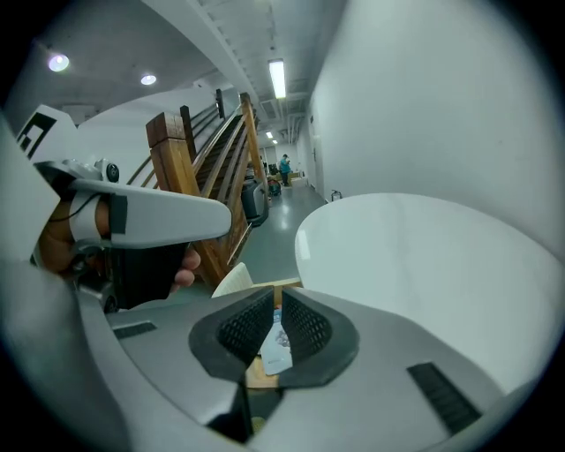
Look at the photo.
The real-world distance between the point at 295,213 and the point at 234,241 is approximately 1.3 meters.
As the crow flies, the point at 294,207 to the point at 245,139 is 1.6 meters.
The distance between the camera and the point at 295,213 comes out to 2.5 meters.
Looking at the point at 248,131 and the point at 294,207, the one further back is the point at 294,207.
